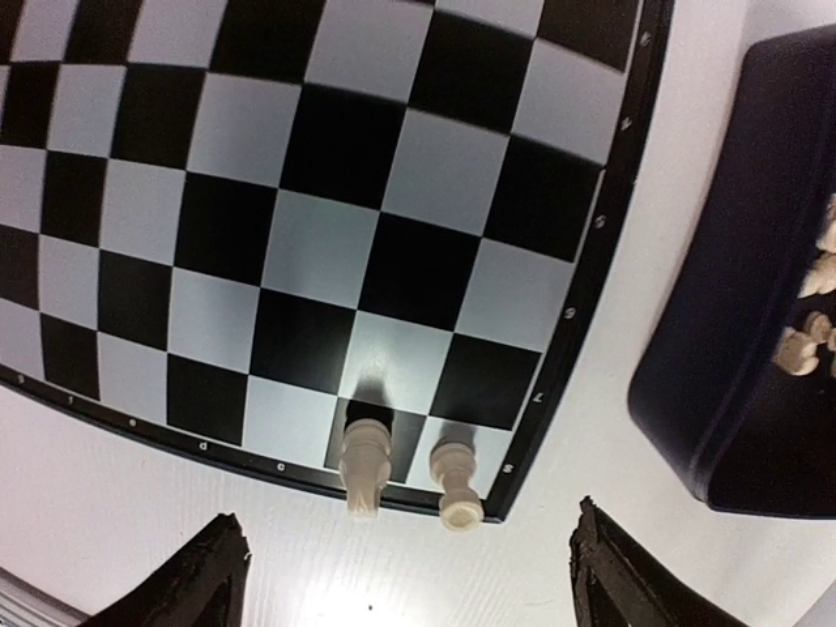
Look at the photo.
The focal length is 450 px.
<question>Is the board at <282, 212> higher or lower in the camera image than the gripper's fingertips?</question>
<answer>higher</answer>
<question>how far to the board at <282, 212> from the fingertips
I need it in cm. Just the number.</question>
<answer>9.8</answer>
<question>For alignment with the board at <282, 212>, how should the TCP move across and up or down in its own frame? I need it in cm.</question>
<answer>left: 3.7; up: 5.8</answer>
